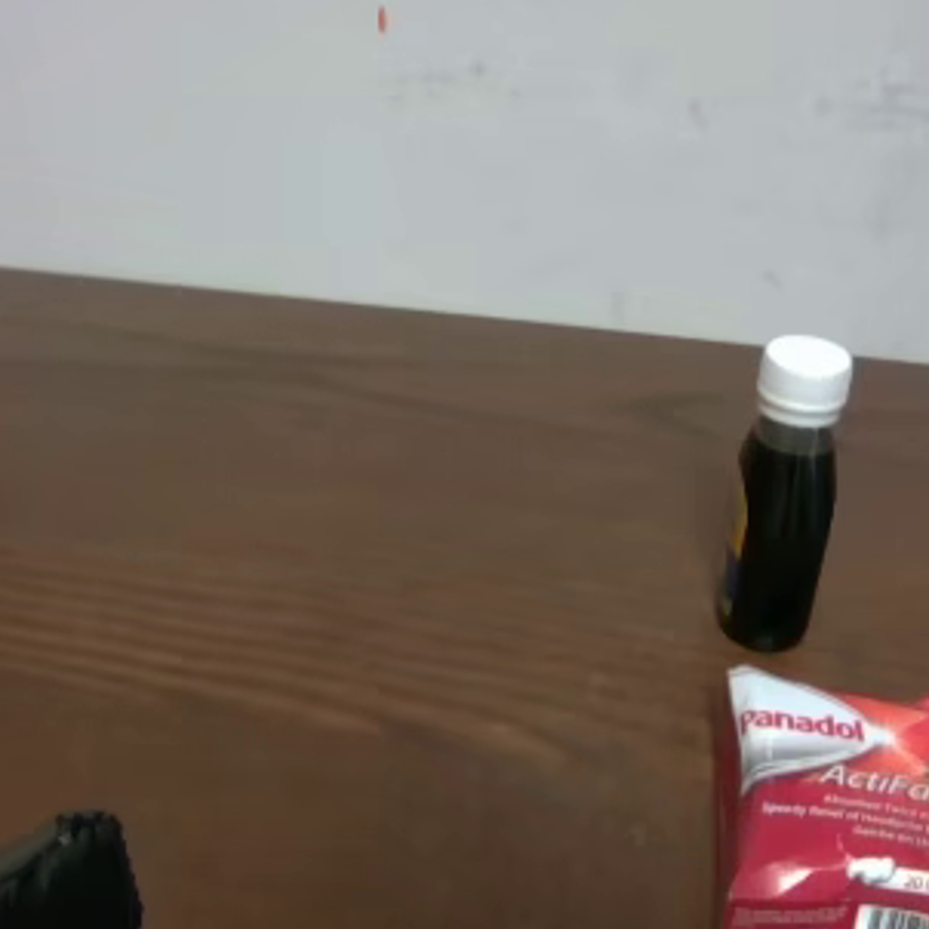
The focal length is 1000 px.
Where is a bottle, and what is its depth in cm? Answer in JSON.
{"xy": [776, 546], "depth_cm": 34.5}
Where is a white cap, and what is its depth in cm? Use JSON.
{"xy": [804, 364], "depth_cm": 31.9}
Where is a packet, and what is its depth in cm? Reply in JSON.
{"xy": [853, 856], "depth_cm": 25.2}
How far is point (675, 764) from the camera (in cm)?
32.4
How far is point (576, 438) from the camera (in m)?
0.500
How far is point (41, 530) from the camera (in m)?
0.414
